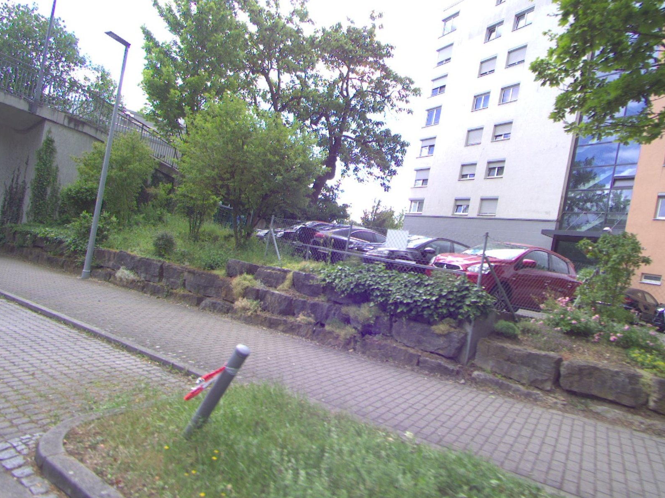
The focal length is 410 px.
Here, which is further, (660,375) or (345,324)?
(345,324)

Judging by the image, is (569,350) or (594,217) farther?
(594,217)

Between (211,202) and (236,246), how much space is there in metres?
2.28

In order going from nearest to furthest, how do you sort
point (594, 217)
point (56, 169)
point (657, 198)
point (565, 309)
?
point (565, 309) < point (56, 169) < point (657, 198) < point (594, 217)

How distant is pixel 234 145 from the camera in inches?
427

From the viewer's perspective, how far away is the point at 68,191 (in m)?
15.1

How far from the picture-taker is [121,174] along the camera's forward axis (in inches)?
547

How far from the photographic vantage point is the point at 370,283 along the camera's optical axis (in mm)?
6623

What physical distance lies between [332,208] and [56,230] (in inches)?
562

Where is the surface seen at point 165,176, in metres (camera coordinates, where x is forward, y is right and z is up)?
(21.12, -8.32, 3.49)

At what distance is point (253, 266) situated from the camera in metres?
8.62

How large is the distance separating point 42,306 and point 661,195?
84.0ft

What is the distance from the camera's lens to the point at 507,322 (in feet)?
18.7

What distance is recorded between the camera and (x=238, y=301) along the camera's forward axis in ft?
27.0

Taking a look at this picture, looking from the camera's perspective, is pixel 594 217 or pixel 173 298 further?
pixel 594 217

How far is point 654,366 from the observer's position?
16.1ft

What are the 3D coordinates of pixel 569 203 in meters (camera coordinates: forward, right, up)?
(26.84, 16.01, 2.94)

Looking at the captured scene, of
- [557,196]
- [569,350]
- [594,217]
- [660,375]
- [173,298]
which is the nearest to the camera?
[660,375]

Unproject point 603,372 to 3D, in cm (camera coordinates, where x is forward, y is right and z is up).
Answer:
(462, 320, -140)

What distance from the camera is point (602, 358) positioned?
5218mm

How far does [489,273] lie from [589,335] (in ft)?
5.89

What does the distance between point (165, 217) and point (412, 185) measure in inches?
1005

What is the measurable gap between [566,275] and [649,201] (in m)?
17.3
